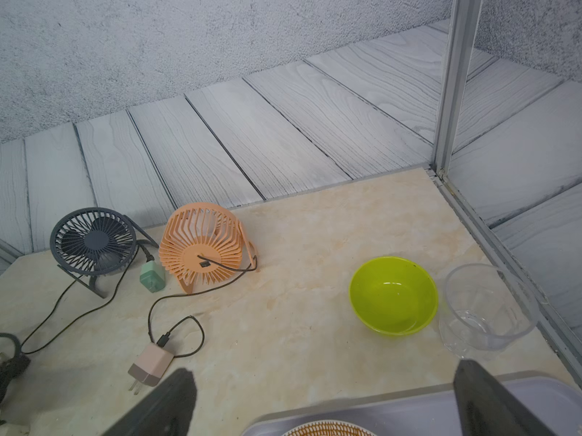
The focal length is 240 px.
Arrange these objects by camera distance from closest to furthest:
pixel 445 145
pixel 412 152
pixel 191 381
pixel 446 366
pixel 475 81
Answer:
pixel 191 381, pixel 446 366, pixel 475 81, pixel 445 145, pixel 412 152

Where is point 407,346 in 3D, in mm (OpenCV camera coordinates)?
(151, 155, 297)

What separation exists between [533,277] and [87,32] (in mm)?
797

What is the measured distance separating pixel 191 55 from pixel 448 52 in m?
0.46

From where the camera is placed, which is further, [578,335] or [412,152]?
[412,152]

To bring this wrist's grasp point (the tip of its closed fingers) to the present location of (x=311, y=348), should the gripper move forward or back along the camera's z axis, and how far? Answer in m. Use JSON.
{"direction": "forward", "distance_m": 0.238}

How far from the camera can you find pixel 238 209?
0.60m

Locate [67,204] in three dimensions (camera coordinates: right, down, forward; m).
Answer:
(-0.532, -0.028, 0.633)

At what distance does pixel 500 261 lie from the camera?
1.156 ft

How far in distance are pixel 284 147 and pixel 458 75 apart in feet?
1.18

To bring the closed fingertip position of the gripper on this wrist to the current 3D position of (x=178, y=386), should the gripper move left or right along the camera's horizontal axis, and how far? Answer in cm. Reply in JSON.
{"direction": "left", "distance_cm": 5.1}

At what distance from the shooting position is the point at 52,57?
0.47 meters

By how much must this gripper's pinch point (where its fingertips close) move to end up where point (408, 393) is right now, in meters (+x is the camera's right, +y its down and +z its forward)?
(0.124, 0.134, 0.173)

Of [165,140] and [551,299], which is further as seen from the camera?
[165,140]

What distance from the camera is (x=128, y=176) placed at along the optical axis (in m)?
0.59

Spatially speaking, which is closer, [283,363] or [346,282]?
[283,363]

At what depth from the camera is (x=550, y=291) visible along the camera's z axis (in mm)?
318

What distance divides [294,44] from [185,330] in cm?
49.1

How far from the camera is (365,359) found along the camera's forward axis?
30.0 centimetres

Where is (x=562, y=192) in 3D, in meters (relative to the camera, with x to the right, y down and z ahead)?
(0.353, -0.032, 0.293)

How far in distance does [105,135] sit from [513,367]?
0.76 metres

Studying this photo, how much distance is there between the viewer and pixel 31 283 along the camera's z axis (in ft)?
1.99

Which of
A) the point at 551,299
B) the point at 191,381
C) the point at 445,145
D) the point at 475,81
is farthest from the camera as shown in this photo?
the point at 445,145

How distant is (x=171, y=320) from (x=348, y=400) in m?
0.31

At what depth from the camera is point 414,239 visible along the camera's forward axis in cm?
40.7

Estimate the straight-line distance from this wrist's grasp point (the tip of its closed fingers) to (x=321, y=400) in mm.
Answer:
246

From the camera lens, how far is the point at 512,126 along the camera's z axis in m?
0.36
